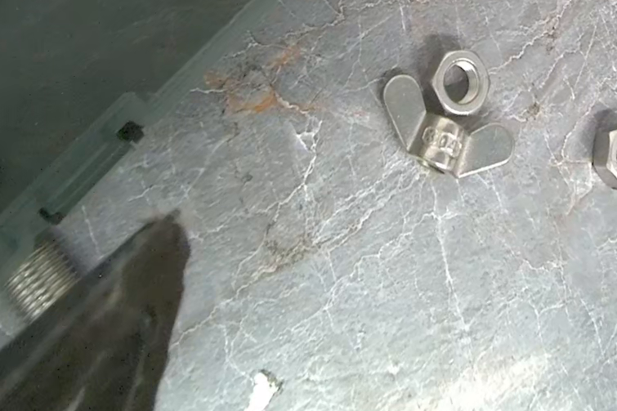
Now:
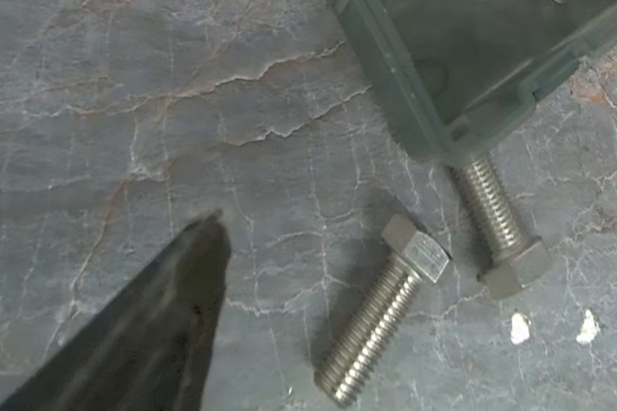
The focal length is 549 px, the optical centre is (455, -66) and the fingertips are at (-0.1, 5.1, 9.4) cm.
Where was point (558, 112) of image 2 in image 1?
[203, 145]
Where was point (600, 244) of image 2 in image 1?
[274, 288]
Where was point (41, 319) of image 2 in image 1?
out of view
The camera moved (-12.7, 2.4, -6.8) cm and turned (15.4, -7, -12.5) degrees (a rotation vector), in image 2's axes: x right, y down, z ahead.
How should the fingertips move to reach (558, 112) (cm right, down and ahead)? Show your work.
In image 1: (203, 145)
Lens distortion: small
Without the rotation = (203, 145) rotated by (-15.4, 7, 12.5) degrees = (193, 257)
Parallax in x = 193 - 558 = -365 px
Pixels from centre = 193 - 455 = -262 px
Depth = (focal length × move right - pixels from centre × move ahead) / parallax = (549 × (-12.7) - (-262) × (-6.8)) / (-365) = (-6972.3 - 1781.6) / (-365) = -8753.9 / (-365) = 24.0 cm
Right of the camera ≈ 4.5 cm
Down from the camera ≈ 7.3 cm
Offset = (right, down, depth) - fingertips = (4.5, 7.3, 24.0) - (-0.1, 5.1, 9.4) = (4.6, 2.2, 14.6) cm
Between the fingers? no
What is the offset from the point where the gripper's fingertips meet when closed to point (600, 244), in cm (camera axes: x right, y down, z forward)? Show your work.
In image 1: (274, 288)
Lens distortion: small
Without the rotation = (274, 288) rotated by (-15.4, 7, 12.5) degrees = (210, 465)
Parallax in x = 210 - 600 = -390 px
Pixels from centre = 210 - 455 = -245 px
Depth = (focal length × move right - pixels from centre × move ahead) / parallax = (549 × (-12.7) - (-245) × (-6.8)) / (-390) = (-6972.3 - 1666) / (-390) = -8638.3 / (-390) = 22.1 cm
Right of the camera ≈ 5.8 cm
Down from the camera ≈ 11.6 cm
Offset = (right, down, depth) - fingertips = (5.8, 11.6, 22.1) - (-0.1, 5.1, 9.4) = (5.9, 6.5, 12.7) cm
Between the fingers? no
